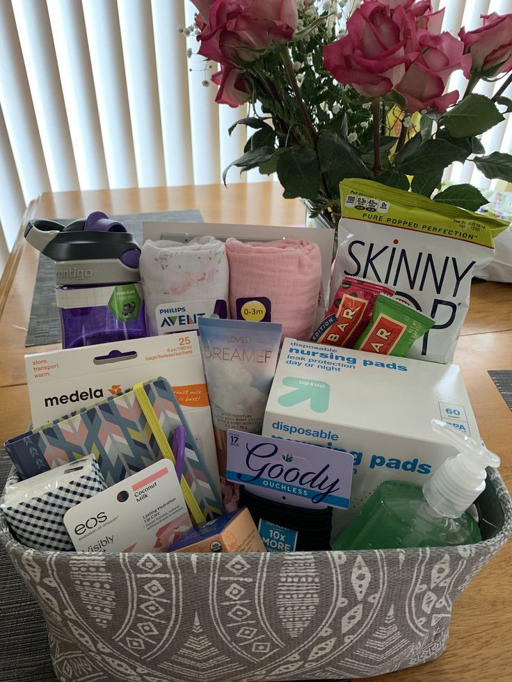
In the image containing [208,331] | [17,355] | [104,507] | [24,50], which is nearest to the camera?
[104,507]

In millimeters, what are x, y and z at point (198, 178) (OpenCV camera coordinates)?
(-224, -634, 1949)

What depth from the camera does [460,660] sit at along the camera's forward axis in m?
0.42

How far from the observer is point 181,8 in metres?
1.64

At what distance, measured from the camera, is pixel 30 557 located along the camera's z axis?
1.05ft

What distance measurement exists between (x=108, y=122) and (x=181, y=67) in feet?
1.04

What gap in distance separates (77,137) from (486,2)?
1.60 metres

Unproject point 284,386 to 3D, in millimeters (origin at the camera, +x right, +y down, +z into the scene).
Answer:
(26, 42, 459)

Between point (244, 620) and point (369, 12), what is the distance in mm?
467

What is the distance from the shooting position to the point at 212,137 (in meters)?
1.86

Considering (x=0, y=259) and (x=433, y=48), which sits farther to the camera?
(x=0, y=259)

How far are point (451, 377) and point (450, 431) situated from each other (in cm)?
11

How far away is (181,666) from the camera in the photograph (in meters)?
0.38

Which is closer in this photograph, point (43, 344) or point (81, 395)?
point (81, 395)

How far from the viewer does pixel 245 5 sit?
41 cm

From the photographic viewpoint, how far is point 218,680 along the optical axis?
0.40 m

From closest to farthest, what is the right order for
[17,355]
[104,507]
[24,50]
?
[104,507], [17,355], [24,50]

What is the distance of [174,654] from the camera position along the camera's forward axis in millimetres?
374

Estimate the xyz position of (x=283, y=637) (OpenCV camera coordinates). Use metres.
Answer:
(0.02, 0.22, 0.36)

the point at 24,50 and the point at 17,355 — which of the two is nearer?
the point at 17,355

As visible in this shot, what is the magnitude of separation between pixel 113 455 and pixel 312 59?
448 millimetres

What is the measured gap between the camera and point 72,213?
1274 millimetres

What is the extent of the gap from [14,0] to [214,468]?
1717 mm
